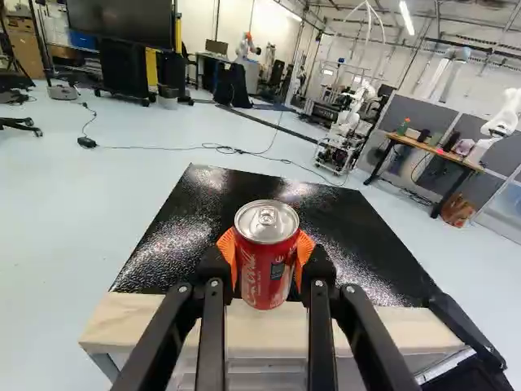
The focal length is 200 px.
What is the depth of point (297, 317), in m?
0.229
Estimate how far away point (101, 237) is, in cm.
114.7
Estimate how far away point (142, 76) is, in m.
3.290
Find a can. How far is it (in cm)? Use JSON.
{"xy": [266, 223], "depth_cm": 17.3}
